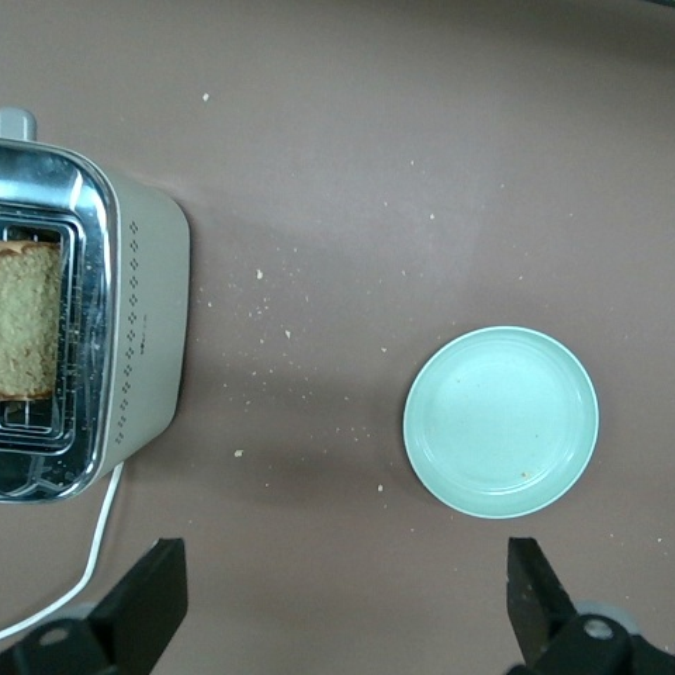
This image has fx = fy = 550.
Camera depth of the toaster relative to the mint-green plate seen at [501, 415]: closer.
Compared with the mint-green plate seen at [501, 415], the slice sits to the left in the photo.
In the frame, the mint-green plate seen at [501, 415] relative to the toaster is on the right.
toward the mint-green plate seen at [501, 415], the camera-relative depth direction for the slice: farther
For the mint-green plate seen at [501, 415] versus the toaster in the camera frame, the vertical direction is down.
